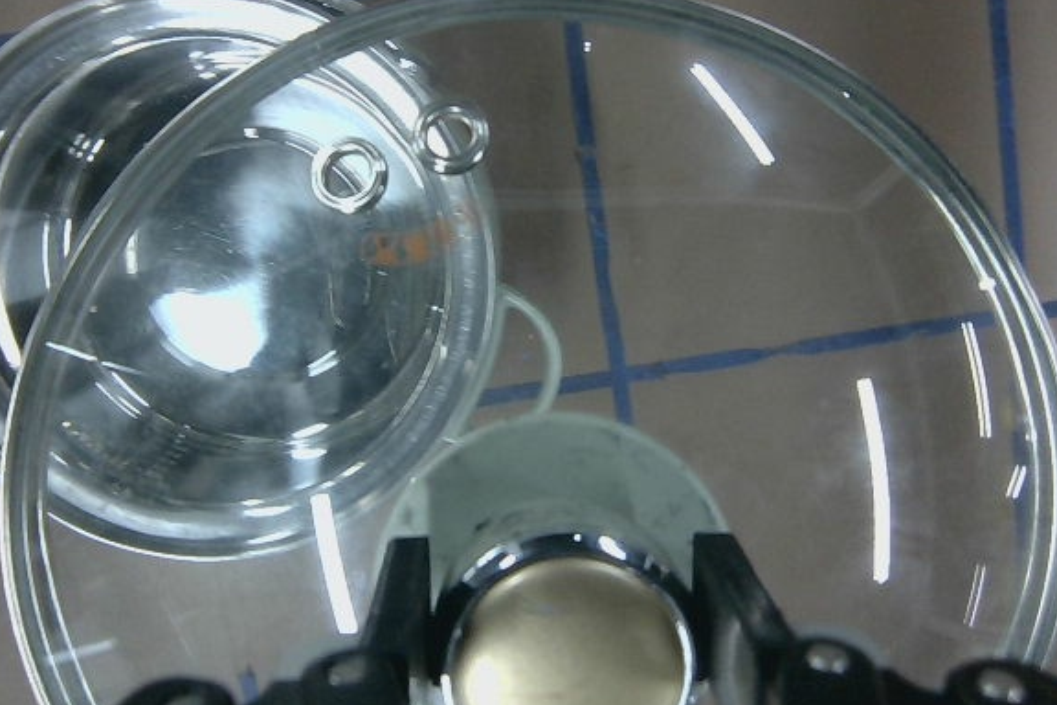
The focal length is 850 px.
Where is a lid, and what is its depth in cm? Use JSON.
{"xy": [777, 290], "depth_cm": 48.5}
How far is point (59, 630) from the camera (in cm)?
19.6
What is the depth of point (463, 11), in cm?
18.5
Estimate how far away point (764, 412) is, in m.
0.50
